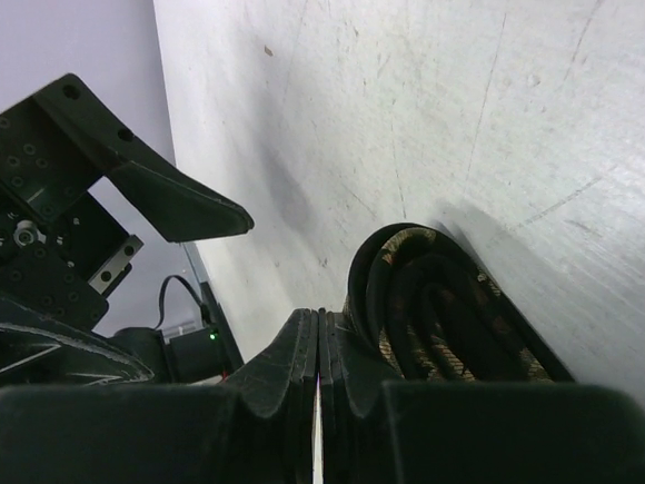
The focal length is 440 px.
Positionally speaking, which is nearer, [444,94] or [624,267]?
[624,267]

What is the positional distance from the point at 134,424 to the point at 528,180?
0.10 metres

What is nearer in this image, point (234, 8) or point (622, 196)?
point (622, 196)

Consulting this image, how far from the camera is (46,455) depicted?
0.03 metres

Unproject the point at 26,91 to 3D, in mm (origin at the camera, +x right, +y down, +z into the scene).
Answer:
(-380, -192, 556)

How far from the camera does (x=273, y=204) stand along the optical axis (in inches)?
10.71

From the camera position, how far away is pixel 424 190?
134 mm

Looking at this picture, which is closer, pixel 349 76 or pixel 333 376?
pixel 333 376

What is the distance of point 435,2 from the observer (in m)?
0.11

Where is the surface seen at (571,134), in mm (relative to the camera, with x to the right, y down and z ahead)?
(50, -22, 88)

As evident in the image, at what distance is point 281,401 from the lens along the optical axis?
70 mm

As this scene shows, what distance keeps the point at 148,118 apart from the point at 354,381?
0.64 metres

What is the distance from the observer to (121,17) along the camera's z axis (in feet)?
1.80

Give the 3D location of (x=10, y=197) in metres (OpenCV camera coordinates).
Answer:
(-0.148, -0.021, 0.206)

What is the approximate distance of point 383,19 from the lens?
0.445 feet

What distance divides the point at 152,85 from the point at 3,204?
0.46 m

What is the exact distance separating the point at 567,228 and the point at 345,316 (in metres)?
0.07

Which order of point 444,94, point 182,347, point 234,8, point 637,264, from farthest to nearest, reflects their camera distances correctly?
point 182,347, point 234,8, point 444,94, point 637,264

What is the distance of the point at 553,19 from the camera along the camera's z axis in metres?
0.09

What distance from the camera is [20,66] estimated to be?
0.54 meters

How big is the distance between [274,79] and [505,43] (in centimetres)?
15.1

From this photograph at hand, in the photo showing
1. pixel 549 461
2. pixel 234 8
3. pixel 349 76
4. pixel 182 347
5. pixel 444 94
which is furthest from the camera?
pixel 182 347

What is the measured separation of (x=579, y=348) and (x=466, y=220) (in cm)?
4.2
